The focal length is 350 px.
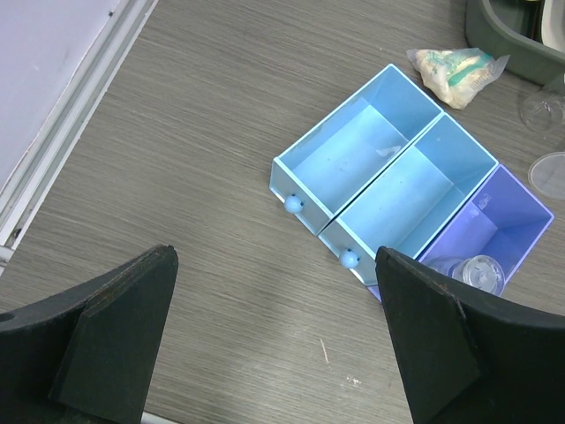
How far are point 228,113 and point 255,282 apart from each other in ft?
0.629

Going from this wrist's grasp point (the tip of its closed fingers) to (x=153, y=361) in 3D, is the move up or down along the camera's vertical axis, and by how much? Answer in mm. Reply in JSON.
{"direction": "down", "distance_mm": 35}

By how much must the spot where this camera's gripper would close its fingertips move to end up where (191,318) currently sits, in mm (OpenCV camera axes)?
(-86, 83, 185)

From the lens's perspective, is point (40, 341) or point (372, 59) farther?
point (372, 59)

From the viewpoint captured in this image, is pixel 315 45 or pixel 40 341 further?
pixel 315 45

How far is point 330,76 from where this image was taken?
0.425 metres

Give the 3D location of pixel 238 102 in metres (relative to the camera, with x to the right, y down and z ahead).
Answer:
(-0.052, -0.129, 0.400)

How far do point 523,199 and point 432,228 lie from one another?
3.91 inches

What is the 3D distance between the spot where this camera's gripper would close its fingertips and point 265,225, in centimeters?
21.8

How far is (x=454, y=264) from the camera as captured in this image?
0.307 meters

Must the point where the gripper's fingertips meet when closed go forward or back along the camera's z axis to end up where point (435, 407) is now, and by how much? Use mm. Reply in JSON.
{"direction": "back", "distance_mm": 54}

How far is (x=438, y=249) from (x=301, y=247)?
15.2 cm

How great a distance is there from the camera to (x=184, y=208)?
36.0cm

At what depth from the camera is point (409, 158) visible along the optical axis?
40.4 cm

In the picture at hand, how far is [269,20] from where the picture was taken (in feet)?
1.427

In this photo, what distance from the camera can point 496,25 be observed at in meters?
0.400

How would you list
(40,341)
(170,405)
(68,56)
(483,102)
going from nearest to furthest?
(40,341) → (170,405) → (68,56) → (483,102)

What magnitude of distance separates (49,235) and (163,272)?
273 millimetres

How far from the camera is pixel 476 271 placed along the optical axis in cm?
28.5

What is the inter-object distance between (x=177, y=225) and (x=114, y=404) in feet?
0.889

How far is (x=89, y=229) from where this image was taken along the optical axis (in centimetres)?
34.3

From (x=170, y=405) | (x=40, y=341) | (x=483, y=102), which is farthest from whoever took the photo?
(x=483, y=102)

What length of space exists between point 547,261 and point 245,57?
0.428 meters

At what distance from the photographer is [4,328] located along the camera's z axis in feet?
0.206

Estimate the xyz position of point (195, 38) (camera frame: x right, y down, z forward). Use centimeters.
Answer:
(-10.6, -21.1, 41.4)

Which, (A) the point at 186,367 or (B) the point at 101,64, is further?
(B) the point at 101,64

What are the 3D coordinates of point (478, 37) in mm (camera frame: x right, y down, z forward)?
(247, -224, 436)
